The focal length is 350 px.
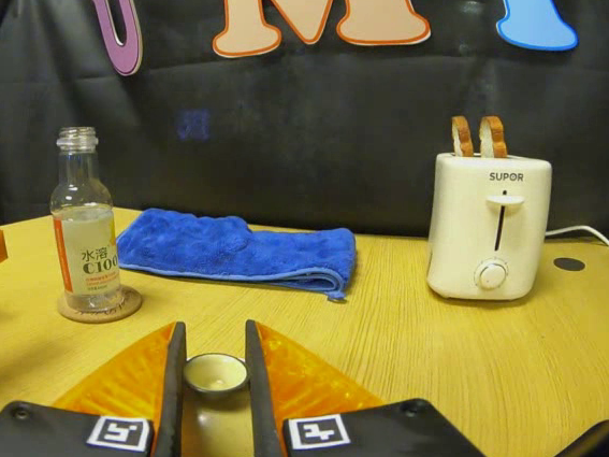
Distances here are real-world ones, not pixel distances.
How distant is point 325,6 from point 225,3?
0.192 m

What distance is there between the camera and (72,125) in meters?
0.668

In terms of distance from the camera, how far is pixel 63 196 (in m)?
0.243

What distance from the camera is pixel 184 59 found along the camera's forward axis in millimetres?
557

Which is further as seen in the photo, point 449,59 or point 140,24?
point 140,24

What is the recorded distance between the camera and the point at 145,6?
516 mm

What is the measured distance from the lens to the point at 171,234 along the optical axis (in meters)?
0.496

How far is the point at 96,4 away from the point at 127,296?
756 millimetres

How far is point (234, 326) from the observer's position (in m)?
0.317

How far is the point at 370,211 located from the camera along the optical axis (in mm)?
612

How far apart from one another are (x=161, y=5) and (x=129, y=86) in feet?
0.700

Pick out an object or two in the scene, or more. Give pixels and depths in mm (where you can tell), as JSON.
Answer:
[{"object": "cream toaster", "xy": [491, 223], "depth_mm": 323}, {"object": "bottle", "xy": [86, 233], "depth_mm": 255}, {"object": "folded blue towel", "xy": [241, 255], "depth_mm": 446}, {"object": "wooden table", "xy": [498, 362]}]

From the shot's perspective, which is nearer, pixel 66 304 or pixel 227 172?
pixel 66 304

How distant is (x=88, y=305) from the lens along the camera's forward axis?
0.916ft

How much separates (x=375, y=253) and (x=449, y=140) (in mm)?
240

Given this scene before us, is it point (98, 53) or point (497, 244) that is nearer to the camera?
point (497, 244)

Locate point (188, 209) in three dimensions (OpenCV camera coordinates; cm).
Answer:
(-24.3, -4.4, 69.6)

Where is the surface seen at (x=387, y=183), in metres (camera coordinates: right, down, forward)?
(0.145, -0.083, 0.582)
